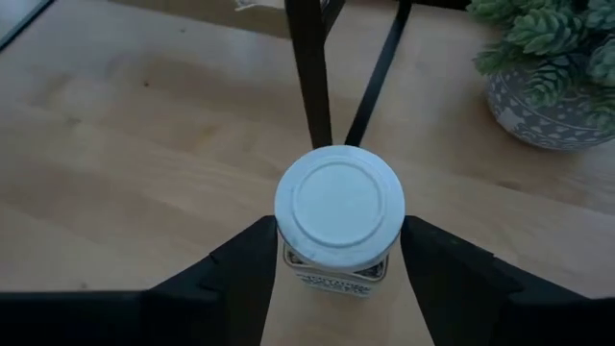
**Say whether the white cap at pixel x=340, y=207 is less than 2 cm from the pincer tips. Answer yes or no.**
Yes.

